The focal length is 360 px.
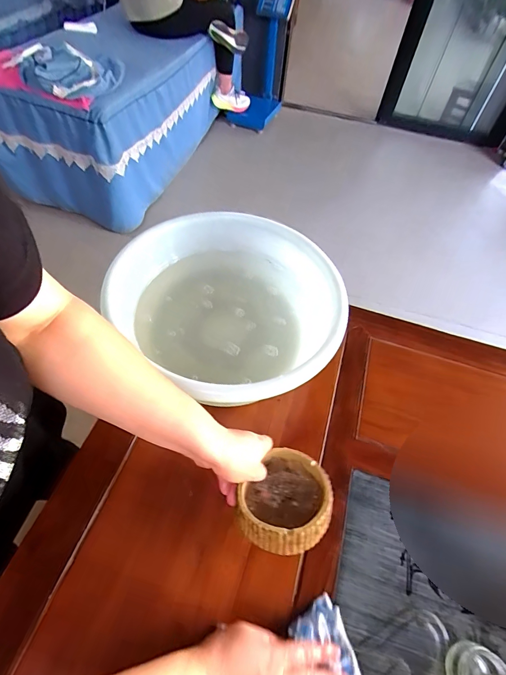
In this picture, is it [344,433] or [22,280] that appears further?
[344,433]

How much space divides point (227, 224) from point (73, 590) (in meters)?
0.600

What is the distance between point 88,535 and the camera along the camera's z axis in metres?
0.491

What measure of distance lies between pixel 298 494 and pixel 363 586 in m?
0.144

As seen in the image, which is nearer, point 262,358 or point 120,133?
point 262,358

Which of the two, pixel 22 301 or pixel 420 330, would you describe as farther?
pixel 420 330

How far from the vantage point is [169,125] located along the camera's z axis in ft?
5.957

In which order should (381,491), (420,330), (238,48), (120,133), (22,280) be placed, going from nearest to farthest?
(22,280) → (381,491) → (420,330) → (120,133) → (238,48)

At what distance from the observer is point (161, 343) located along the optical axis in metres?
0.593

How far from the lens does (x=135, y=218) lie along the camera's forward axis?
5.593ft

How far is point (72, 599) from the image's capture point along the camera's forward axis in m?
0.446

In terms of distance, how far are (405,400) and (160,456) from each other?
0.435 metres

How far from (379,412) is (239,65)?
7.374ft

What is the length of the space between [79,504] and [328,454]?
1.224 feet

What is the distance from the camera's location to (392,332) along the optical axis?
71.8 cm

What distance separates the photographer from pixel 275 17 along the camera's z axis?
2.072m

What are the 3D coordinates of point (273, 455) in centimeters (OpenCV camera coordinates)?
(3.0, 16.9, 51.0)

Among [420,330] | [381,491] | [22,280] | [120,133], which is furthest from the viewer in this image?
[120,133]

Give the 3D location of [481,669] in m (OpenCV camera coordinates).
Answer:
(0.284, 0.413, 0.444)

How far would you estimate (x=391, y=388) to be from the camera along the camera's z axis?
2.150 feet

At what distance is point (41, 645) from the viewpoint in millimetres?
408

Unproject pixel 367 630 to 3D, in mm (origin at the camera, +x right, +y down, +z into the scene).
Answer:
(144, 369, 450)

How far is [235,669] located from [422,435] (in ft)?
1.458
